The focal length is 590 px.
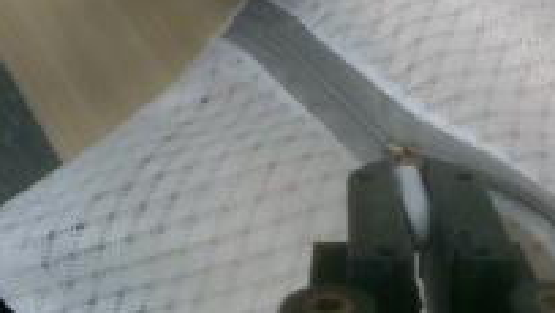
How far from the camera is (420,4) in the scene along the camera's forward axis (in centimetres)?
14.1

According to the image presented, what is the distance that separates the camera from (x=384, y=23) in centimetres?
14.4

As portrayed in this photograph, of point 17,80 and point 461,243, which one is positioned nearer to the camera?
point 461,243

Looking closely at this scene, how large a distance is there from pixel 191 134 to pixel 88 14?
2.50 inches

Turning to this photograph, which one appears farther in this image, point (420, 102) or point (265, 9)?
point (265, 9)

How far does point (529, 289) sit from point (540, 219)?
1.72 inches

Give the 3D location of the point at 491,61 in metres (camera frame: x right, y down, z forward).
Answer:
(0.049, -0.022, 0.131)

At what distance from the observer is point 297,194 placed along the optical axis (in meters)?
0.141

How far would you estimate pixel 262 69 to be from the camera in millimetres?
156

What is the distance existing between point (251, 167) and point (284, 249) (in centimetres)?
2.3

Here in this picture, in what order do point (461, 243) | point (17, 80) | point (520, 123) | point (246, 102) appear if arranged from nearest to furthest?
point (461, 243) < point (520, 123) < point (246, 102) < point (17, 80)

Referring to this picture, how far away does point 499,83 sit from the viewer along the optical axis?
0.423 ft

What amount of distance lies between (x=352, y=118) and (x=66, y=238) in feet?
0.258

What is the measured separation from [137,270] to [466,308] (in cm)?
10.0

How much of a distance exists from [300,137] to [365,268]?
0.078 meters

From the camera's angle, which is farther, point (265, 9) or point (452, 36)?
point (265, 9)

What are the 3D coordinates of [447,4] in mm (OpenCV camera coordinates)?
(41, -36, 138)

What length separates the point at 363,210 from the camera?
8.3 centimetres

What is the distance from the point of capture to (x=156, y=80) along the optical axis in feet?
0.582

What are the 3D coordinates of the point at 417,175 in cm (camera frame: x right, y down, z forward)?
(2.2, 0.3, 9.2)

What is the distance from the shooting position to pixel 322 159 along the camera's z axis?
0.142 metres

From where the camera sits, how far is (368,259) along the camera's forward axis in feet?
0.237

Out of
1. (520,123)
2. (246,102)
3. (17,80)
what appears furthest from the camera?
(17,80)
